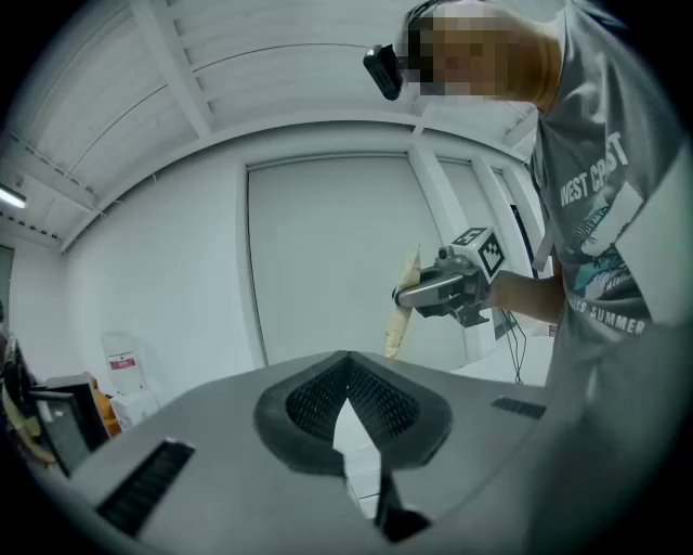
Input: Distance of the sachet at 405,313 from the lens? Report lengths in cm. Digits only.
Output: 25
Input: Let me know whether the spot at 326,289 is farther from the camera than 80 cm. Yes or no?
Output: yes
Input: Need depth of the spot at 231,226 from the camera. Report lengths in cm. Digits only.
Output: 92
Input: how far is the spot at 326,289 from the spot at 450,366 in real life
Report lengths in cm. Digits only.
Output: 116
